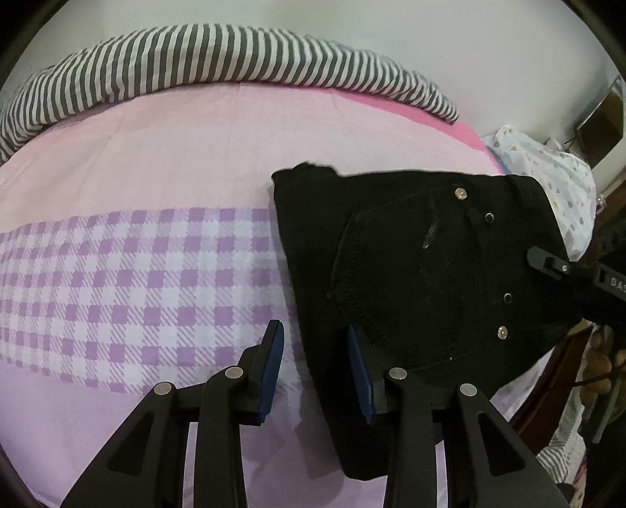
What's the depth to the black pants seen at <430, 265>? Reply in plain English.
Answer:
About 14.5 cm.
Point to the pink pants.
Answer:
I can't tell, because I don't see any pink pants.
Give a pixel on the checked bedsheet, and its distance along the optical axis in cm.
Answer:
<137, 273>, 13.6 cm
